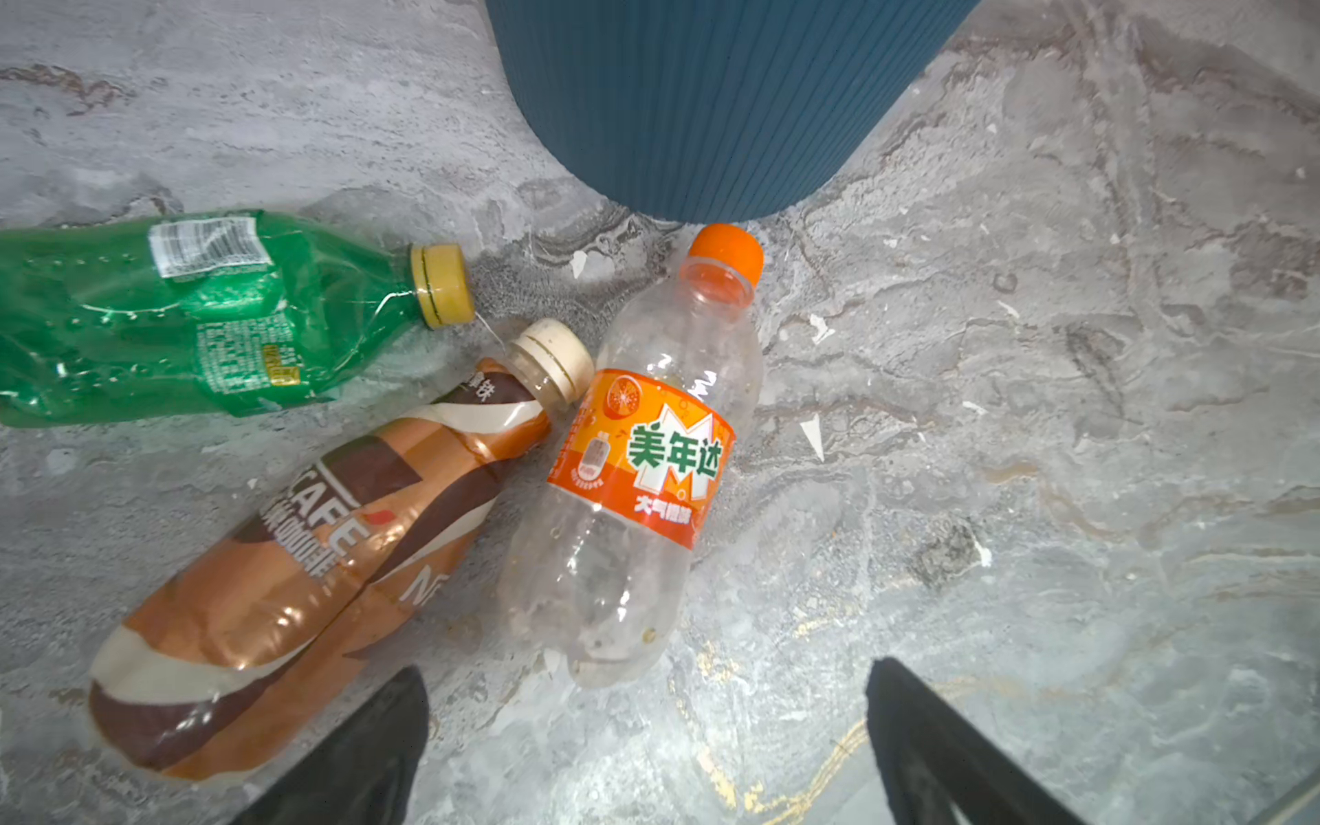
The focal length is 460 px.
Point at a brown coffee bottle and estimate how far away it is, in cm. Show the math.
Position in the image: (300, 571)
Opposite edges: (289, 486), (412, 615)
Size in the image = √((412 - 289)² + (615 - 486)²) = 178 px
Actual size ≈ 5.2 cm
Depth = focal length · actual size / size in the image = 460 · 5.2 / 178 = 13.4 cm
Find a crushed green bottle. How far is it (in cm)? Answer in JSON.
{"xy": [179, 315], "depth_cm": 15.8}
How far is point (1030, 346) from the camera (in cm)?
23.4
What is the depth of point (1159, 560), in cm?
22.2
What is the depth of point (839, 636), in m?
0.200
